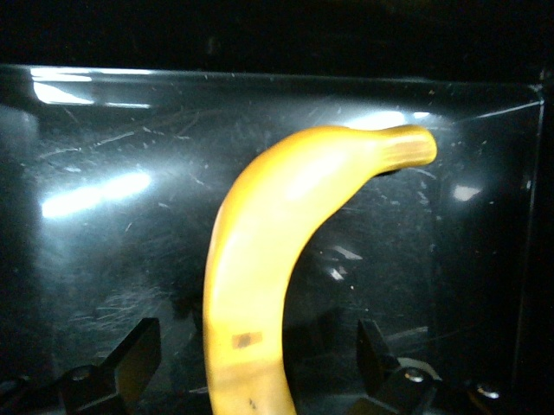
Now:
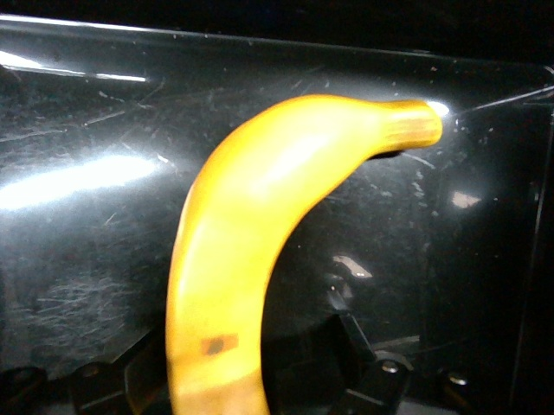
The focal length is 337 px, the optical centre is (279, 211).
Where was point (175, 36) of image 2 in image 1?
[206, 77]
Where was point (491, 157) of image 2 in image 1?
[486, 166]
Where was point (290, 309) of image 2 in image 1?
[315, 308]
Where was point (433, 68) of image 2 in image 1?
[431, 92]
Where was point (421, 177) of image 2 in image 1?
[425, 187]
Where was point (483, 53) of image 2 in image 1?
[474, 77]
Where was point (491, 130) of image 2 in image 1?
[484, 142]
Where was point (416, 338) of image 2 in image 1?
[426, 328]
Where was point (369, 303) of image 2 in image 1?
[384, 299]
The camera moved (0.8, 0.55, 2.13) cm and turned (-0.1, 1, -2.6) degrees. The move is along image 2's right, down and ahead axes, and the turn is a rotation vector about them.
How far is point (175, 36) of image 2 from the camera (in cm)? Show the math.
In image 1: (206, 77)
Lens distortion: small
Without the rotation = (206, 77) rotated by (0.1, -1, 2.6) degrees = (206, 72)
Parallax in y = 72 - 36 = 36 px
Pixels from centre = 72 - 211 = -139 px
Depth = (focal length * move down - pixels from centre * move ahead) / parallax = (337 * 0.55 - (-139) * 2.13) / 36 = (185.35 - (-296.07)) / 36 = 481.42 / 36 = 13.4 cm
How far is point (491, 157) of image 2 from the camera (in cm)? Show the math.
In image 1: (486, 166)
Lens distortion: small
Without the rotation = (486, 166) rotated by (0.1, -1, 2.6) degrees = (480, 175)
Parallax in y = 175 - 157 = 18 px
Pixels from centre = 175 - 211 = -36 px
Depth = (focal length * move down - pixels from centre * move ahead) / parallax = (337 * 0.55 - (-36) * 2.13) / 18 = (185.35 - (-76.68)) / 18 = 262.03 / 18 = 14.6 cm
